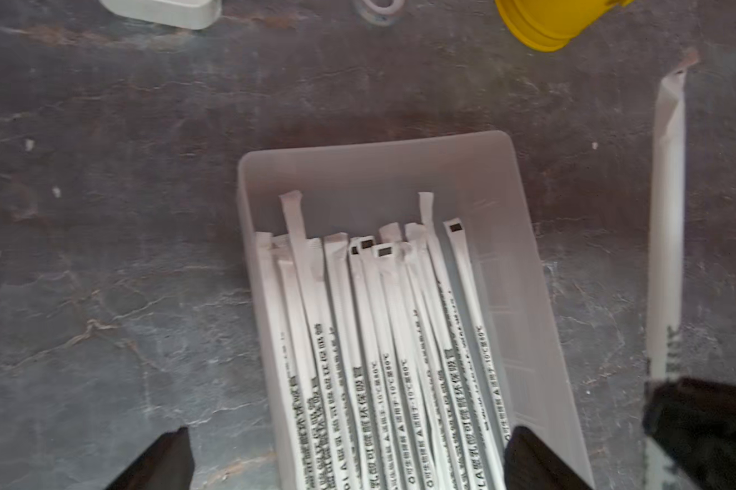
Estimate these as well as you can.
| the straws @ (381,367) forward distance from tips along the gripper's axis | 11.9 cm |
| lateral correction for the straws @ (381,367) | right |
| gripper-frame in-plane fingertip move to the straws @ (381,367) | 2.4 cm to the right, 9.4 cm down |
